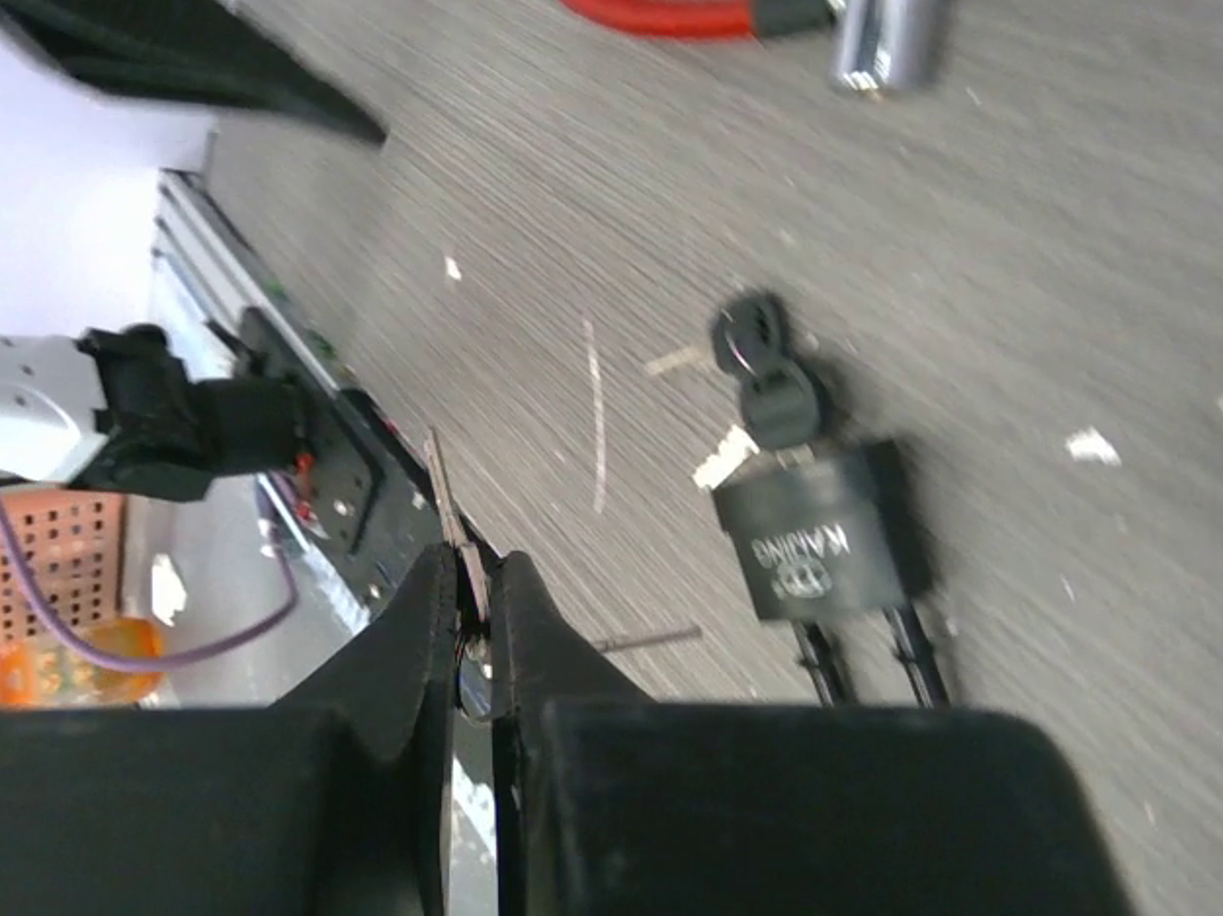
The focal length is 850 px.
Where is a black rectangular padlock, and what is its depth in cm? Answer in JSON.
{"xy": [813, 516], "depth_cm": 24.3}
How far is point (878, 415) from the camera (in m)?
0.253
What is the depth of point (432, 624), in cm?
10.4
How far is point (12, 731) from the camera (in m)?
0.034
